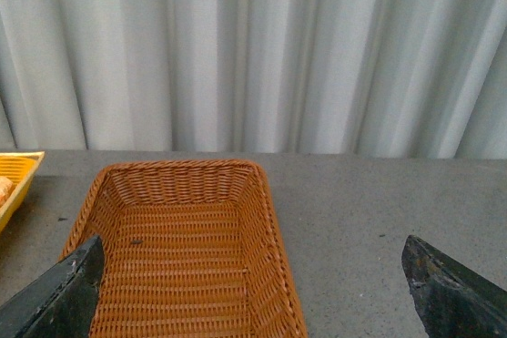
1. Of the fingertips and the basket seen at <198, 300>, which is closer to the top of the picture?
The fingertips.
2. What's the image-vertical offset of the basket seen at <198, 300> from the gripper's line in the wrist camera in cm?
Down 25.9 centimetres.
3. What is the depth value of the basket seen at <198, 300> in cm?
Around 39.6 centimetres.
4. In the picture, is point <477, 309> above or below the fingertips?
Below.
